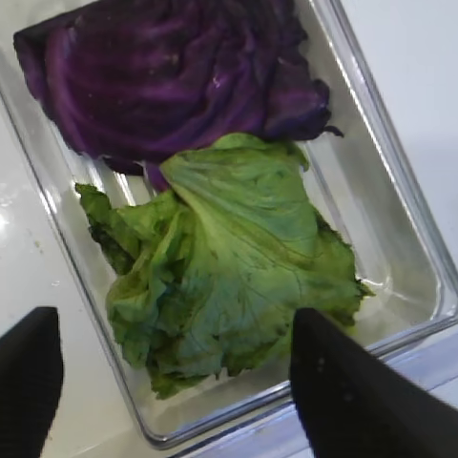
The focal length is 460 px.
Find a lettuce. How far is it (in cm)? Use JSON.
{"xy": [227, 268], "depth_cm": 19.2}
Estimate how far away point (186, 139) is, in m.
0.19
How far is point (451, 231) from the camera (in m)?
0.23
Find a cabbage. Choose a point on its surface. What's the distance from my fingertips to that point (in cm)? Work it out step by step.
Where the fingertips would meet: at (176, 343), depth: about 11.9 cm
Cabbage: at (175, 80), depth: about 18.3 cm
Forward = object depth - fingertip depth = 18.3 - 11.9 = 6.4 cm
Right of the fingertips: about -0.1 cm
Down from the fingertips: about -8.5 cm
Distance = sqrt(forward^2 + right^2 + down^2) = sqrt(6.4^2 + (-0.1)^2 + (-8.5)^2) = 10.6 cm
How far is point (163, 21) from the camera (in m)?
0.18
